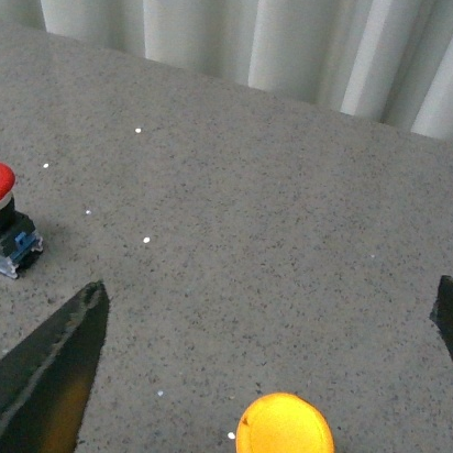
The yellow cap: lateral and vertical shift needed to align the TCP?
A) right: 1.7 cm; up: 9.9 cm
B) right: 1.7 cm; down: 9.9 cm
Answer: B
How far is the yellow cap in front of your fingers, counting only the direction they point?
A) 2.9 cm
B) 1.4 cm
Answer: A
